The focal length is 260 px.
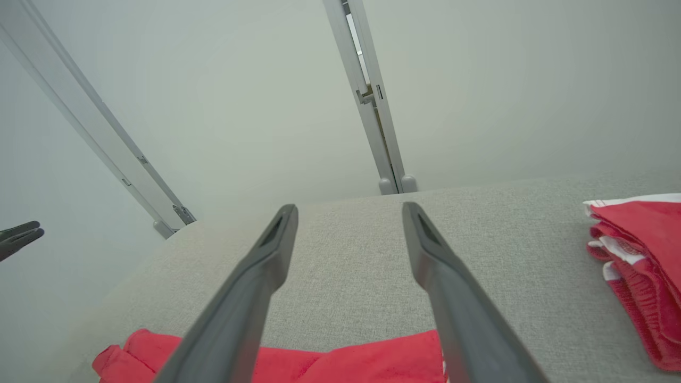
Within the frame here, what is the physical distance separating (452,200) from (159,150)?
1.145 m

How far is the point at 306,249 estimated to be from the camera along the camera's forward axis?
0.418 m

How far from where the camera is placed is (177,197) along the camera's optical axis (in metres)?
1.217

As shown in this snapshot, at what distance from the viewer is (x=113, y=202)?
3.374 ft

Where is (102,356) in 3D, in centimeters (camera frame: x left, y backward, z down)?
(31.6, -32.8, 22.1)

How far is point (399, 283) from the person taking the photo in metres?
0.305

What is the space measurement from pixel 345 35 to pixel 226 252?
0.543m

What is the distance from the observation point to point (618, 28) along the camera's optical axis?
43.9 cm

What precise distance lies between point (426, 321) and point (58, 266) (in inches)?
48.22

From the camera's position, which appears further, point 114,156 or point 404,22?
point 114,156

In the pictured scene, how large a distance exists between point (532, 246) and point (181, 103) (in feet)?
3.359

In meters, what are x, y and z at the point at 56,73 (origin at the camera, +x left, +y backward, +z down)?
(1.109, -0.951, -0.460)

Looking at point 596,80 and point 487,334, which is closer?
point 487,334

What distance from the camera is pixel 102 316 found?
48.0 centimetres

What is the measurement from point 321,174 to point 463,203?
1.742ft

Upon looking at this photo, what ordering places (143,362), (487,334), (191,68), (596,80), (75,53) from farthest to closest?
(75,53), (191,68), (596,80), (143,362), (487,334)

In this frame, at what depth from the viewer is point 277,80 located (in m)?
0.716

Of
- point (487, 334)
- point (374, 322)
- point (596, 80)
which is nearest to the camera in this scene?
point (487, 334)

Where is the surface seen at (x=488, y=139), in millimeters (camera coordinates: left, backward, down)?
(-360, -629, -125)

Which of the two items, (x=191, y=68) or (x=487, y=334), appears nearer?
(x=487, y=334)

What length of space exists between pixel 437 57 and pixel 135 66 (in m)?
0.953

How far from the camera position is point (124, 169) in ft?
3.530

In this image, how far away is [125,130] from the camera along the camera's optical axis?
1059mm
